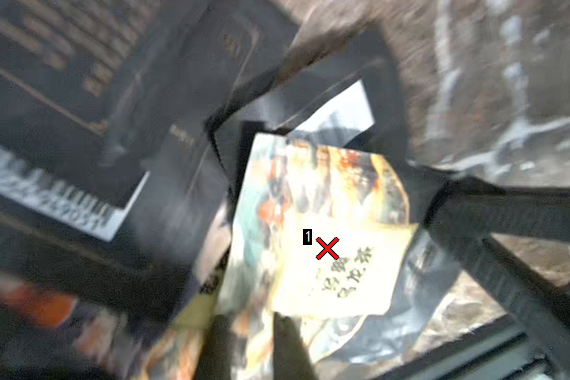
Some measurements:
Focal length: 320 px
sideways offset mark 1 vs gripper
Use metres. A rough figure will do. Right 0.02 m
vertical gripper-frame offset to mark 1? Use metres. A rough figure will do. Up 0.02 m
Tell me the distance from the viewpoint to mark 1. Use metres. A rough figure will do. Roughly 0.10 m
